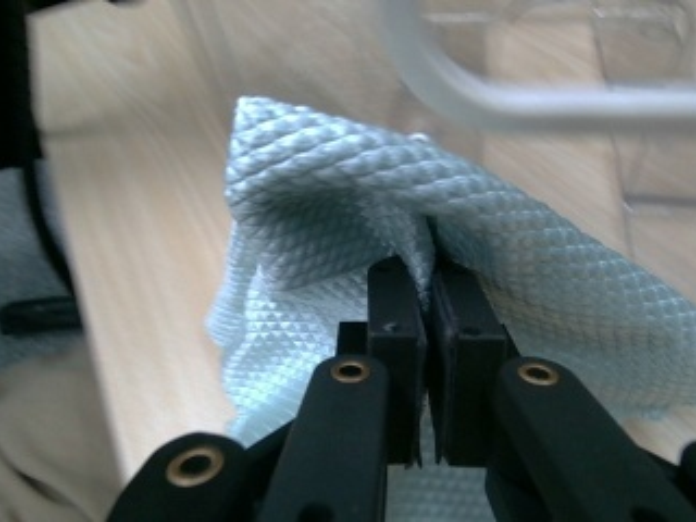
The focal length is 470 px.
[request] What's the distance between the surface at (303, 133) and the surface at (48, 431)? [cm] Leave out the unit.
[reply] 24.9
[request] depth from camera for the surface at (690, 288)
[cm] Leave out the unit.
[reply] 15.8
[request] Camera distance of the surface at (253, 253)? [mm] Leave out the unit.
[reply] 102
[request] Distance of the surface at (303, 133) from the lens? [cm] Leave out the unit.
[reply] 8.3
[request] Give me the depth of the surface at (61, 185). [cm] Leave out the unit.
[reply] 24.5
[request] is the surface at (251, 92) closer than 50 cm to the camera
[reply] yep
